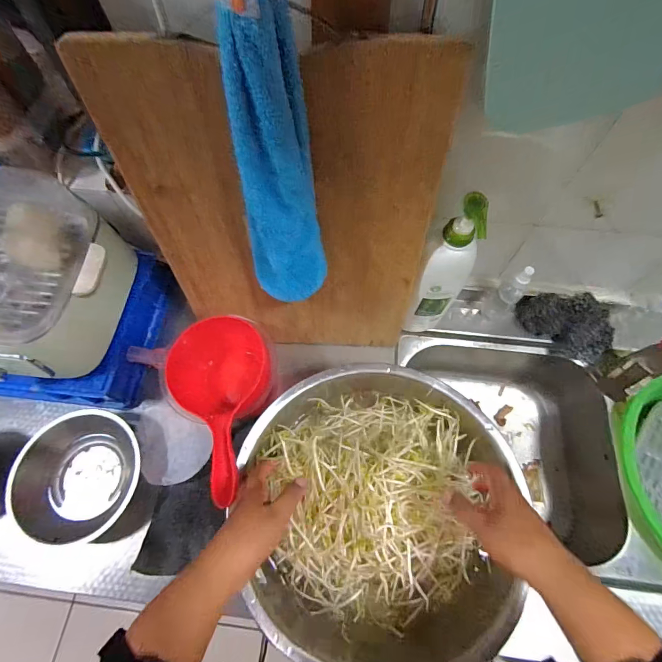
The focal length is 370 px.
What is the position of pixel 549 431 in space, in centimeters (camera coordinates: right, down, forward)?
(43.6, 20.1, 73.5)

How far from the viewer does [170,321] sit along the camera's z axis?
681 mm

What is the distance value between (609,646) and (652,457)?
512 millimetres

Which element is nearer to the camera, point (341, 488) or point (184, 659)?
point (184, 659)

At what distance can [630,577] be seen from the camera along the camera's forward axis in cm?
52.1

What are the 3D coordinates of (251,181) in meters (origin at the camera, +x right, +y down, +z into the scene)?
(-0.073, -0.137, 0.336)

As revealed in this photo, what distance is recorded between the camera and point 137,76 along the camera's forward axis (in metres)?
0.30

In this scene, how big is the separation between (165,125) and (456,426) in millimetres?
501

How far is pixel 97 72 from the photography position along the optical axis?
11.80 inches

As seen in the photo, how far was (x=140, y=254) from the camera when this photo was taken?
61.9 centimetres

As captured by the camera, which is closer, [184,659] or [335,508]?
[184,659]

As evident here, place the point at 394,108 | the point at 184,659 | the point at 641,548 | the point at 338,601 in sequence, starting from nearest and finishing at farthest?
the point at 184,659 < the point at 394,108 < the point at 338,601 < the point at 641,548

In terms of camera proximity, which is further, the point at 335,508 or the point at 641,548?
the point at 641,548

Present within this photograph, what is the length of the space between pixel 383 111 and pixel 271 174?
11.3cm

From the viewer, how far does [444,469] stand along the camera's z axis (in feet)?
1.67

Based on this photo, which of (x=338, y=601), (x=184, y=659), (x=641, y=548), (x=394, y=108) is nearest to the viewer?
(x=184, y=659)

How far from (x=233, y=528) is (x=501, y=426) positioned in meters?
0.62

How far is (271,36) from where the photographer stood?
25.9cm

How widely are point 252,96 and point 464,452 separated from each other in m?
0.49

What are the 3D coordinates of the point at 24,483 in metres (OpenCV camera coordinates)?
(-0.442, 0.220, 0.530)

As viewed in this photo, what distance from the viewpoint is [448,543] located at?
18.28 inches

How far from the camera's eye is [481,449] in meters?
0.50

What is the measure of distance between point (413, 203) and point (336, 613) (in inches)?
19.94
